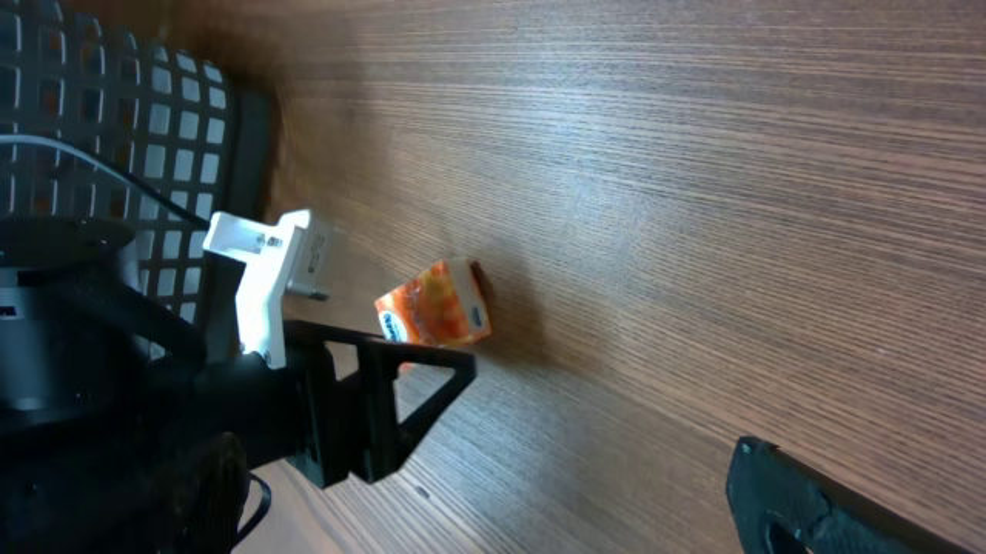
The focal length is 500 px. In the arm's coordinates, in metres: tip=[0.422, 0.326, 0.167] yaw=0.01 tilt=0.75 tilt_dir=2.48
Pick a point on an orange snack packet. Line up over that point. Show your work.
Orange snack packet: at (433, 310)
Spot straight below the gripper: (708, 353)
Error right in the image ~ -0.150 m
Error up in the image ~ 0.017 m
Image right, in the arm's axes = (cos(yaw), sin(yaw)) = (cos(0.01), sin(0.01)) = (1.000, 0.010)
Image up, in the arm's axes = (-sin(yaw), cos(yaw)) = (-0.010, 1.000)
Move = error right * image right + error up * image up = -0.150 * (1.000, 0.010) + 0.017 * (-0.010, 1.000) = (-0.150, 0.016) m
Goal = tip + move = (0.422, 0.326) + (-0.150, 0.016) = (0.272, 0.342) m
Length of the move = sqrt((-0.150)**2 + 0.016**2) = 0.151 m
Lined up already (within 0.02 m)? 0.151 >= 0.02, so no
